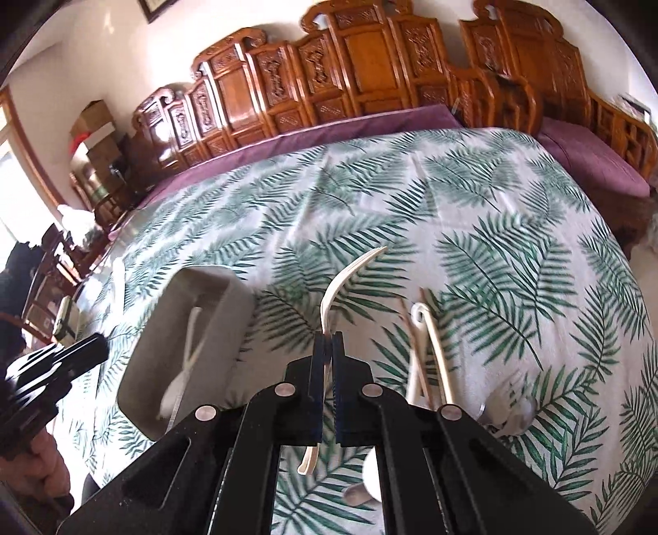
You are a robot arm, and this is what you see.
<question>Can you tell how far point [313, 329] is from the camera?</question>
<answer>Roughly 0.250 m from the viewpoint.</answer>
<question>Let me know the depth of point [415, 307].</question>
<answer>It's about 0.230 m away.</answer>
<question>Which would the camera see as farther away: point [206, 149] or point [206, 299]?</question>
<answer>Point [206, 149], it's more distant.</answer>
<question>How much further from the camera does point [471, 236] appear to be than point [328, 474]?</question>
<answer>It's 0.104 m farther away.</answer>
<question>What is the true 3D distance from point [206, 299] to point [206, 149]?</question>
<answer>Roughly 1.366 m.</answer>
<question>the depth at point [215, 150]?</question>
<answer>The depth is 1.257 m.</answer>
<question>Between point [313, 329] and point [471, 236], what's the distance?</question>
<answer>That's roughly 0.210 m.</answer>
